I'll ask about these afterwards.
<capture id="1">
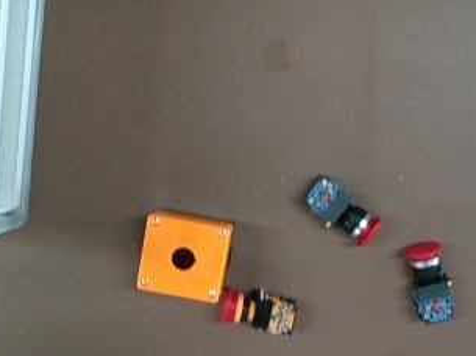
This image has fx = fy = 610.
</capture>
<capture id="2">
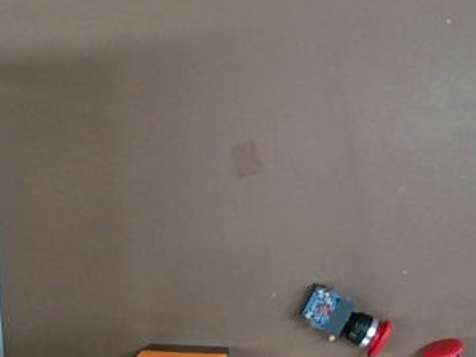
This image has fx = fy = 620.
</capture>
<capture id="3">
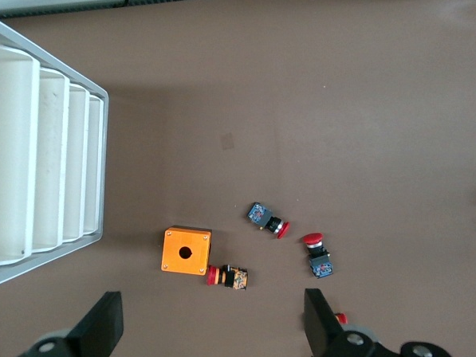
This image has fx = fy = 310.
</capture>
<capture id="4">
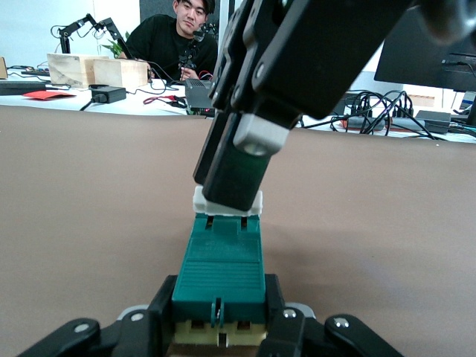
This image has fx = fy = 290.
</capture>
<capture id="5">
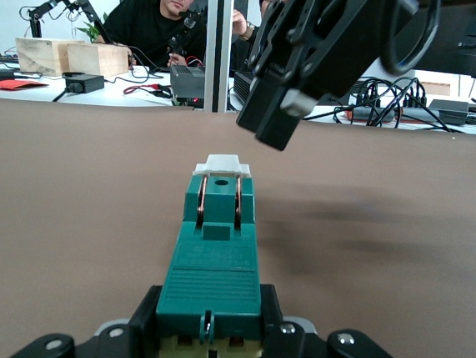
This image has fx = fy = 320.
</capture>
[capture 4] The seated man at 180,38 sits 66.9in from the camera.
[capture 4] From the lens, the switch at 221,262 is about 5.7in away.
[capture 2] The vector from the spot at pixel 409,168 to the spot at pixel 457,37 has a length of 4.8in.
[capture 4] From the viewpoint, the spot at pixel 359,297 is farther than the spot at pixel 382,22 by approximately 2.8in.
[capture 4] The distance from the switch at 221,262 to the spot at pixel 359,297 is 3.5in.
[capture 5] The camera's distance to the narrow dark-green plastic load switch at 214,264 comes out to 5.9in.
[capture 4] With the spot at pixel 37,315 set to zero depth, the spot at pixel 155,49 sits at 61.6in.
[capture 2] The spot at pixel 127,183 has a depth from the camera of 22.4in.
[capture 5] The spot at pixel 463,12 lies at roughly 29.9in from the camera.
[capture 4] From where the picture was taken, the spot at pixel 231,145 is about 5.5in away.
